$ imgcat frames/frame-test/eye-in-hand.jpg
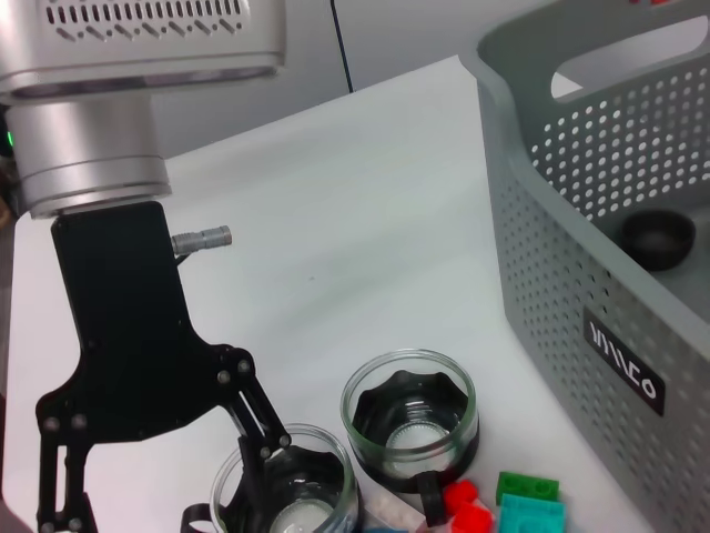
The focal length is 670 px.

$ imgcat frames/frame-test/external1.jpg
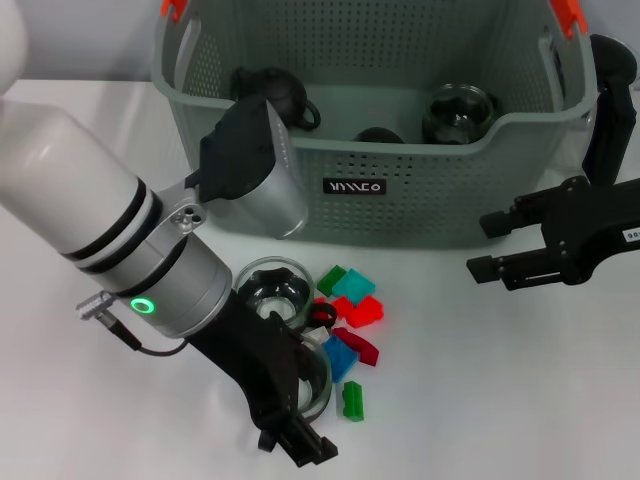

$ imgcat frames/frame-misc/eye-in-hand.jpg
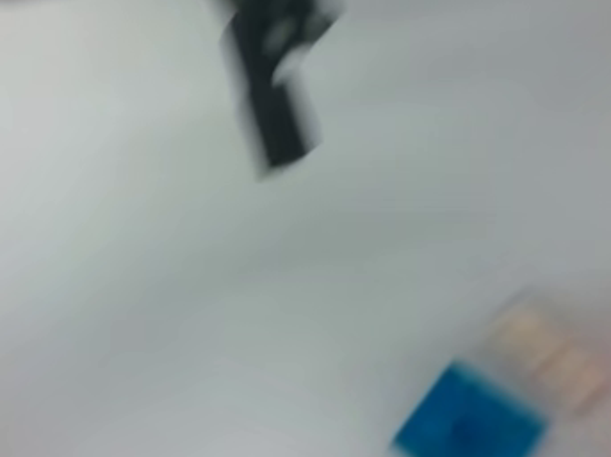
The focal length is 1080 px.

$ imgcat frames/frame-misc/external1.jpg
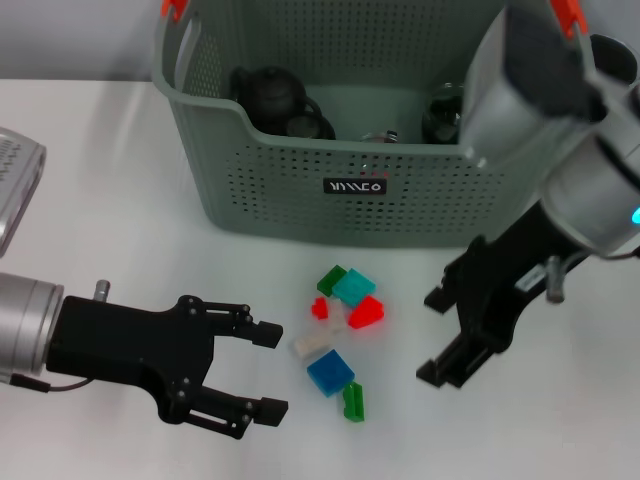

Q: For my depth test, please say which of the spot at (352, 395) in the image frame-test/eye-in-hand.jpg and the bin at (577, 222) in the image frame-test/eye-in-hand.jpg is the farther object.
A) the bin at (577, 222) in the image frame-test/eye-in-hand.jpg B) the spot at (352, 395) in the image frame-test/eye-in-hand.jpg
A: B
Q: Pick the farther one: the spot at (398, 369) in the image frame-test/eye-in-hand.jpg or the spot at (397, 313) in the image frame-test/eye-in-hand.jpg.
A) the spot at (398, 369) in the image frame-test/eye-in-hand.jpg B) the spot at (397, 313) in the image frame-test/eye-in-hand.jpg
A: B
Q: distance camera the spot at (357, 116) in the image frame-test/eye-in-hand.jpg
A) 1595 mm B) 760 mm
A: B
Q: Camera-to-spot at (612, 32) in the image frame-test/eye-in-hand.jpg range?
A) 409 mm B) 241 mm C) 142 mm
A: A
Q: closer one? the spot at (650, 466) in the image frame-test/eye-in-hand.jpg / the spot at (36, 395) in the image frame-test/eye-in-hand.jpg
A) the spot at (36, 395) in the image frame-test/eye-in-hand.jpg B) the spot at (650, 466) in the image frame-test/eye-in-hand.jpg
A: B
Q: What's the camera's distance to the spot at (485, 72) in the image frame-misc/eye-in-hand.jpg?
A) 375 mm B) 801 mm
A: A
